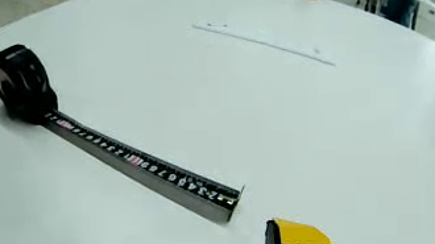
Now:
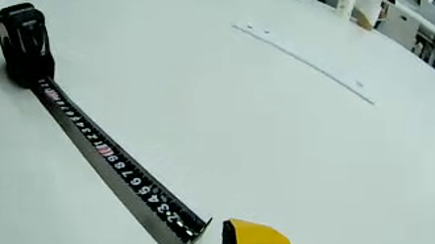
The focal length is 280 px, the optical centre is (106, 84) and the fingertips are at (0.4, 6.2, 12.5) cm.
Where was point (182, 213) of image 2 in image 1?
[219, 189]
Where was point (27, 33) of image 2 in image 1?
[28, 73]
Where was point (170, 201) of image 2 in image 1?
[205, 183]
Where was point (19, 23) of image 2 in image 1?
[18, 64]
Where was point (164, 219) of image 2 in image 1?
[207, 199]
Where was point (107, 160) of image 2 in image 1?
[141, 167]
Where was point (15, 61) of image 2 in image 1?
[18, 102]
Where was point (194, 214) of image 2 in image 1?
[228, 187]
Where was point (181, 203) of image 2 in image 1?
[215, 182]
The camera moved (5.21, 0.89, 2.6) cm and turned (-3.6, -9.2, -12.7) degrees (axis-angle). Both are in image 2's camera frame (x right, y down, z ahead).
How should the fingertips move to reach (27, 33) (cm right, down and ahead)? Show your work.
Same point in image 1: (28, 73)
Lens distortion: small
With the camera's turn undone = (28, 73) rotated by (3.6, 9.2, 12.7) degrees = (80, 44)
Parallax in x = 80 − 27 = 53 px
Pixels from centre = 80 − 106 = -26 px
Depth = (focal length × move right − pixels from centre × move ahead) ÷ parallax = (280 × 5.21 − (-26) × 2.6) ÷ 53 = (1458.8 − (-67.6)) ÷ 53 = 1526.4 ÷ 53 = 28.8 cm
Right of the camera ≈ -8.6 cm
Down from the camera ≈ -5.5 cm
Offset = (right, down, depth) − fingertips = (-8.6, -5.5, 28.8) − (0.4, 6.2, 12.5) = (-9.0, -11.7, 16.3) cm
Between the fingers? no
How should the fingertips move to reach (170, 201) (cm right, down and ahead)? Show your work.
Same point in image 1: (205, 183)
Lens distortion: significant, but it mostly cancels in the depth
With the camera's turn undone = (205, 183) rotated by (3.6, 9.2, 12.7) degrees = (232, 195)
Parallax in x = 232 − 170 = 62 px
Pixels from centre = 232 − 106 = 126 px
Depth = (focal length × move right − pixels from centre × move ahead) ÷ parallax = (280 × 5.21 − 126 × 2.6) ÷ 62 = (1458.8 − 327.6) ÷ 62 = 1131.2 ÷ 62 = 18.2 cm
Right of the camera ≈ 4.5 cm
Down from the camera ≈ 8.2 cm
Offset = (right, down, depth) − fingertips = (4.5, 8.2, 18.2) − (0.4, 6.2, 12.5) = (4.1, 2.0, 5.7) cm
Between the fingers? no
